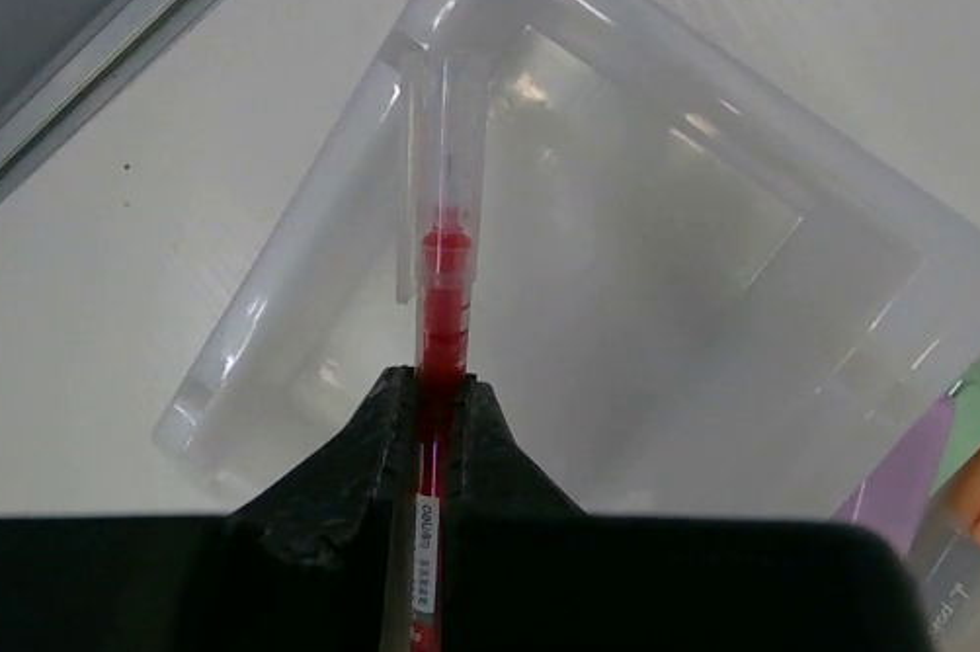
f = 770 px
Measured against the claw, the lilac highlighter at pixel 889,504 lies right.
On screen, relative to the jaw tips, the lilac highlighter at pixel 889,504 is lower.
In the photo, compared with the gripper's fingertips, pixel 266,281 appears higher.
